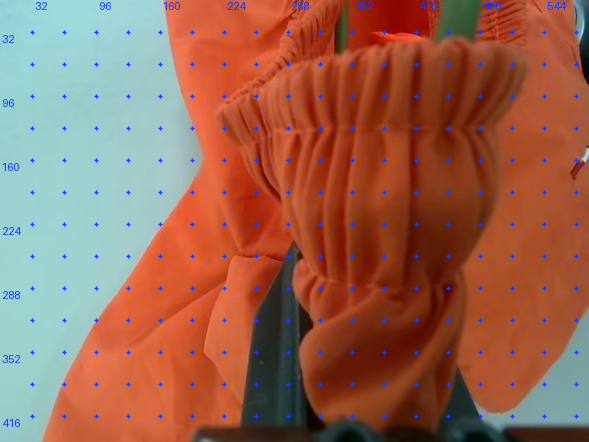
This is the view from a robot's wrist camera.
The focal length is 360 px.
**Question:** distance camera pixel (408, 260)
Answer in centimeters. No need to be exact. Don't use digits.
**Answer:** seven centimetres

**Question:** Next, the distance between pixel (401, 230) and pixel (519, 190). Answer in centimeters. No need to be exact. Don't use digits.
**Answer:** twelve centimetres

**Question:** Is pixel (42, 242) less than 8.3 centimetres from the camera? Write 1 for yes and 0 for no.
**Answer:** 0

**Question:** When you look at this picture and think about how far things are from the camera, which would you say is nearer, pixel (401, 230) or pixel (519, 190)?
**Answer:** pixel (401, 230)

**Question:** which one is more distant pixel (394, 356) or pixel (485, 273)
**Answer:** pixel (485, 273)

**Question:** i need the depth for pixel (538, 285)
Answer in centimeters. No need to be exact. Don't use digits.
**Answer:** sixteen centimetres

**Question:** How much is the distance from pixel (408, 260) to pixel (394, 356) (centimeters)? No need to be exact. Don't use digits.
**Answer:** two centimetres

